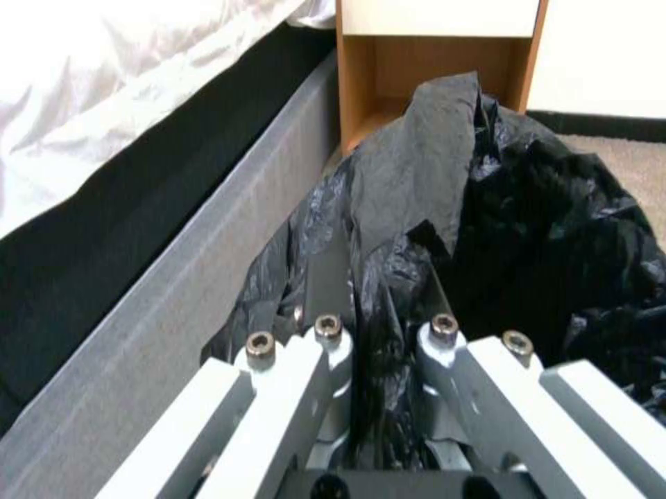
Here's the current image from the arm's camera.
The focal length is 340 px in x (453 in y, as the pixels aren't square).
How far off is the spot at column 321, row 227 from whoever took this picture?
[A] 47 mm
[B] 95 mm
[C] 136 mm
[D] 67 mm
C
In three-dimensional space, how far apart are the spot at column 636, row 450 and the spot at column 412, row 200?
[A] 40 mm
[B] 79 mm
B
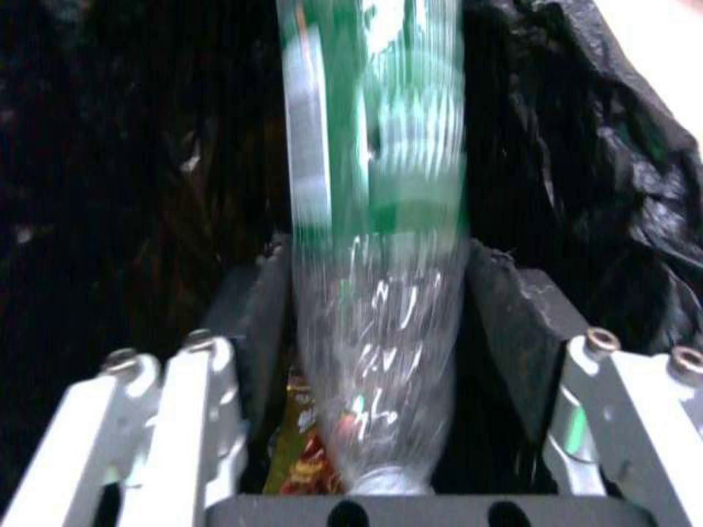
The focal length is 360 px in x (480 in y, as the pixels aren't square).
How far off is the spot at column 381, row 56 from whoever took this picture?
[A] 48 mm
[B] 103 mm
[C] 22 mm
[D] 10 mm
B
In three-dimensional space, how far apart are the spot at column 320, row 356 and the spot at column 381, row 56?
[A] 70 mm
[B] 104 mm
A
